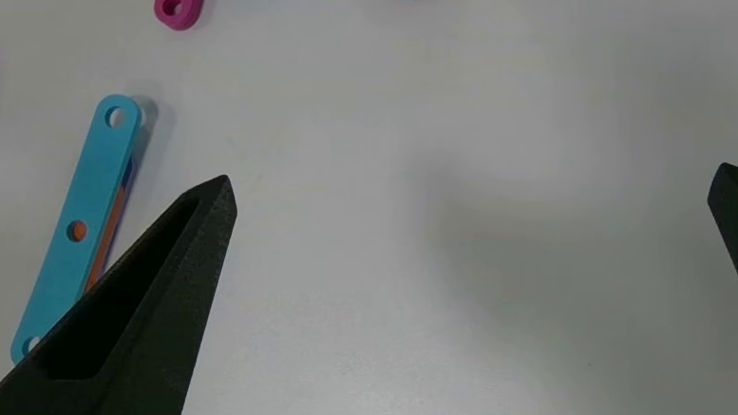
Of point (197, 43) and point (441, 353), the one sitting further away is point (197, 43).
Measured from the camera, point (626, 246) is 22.5 cm away.
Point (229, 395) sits 25.2 cm from the camera.
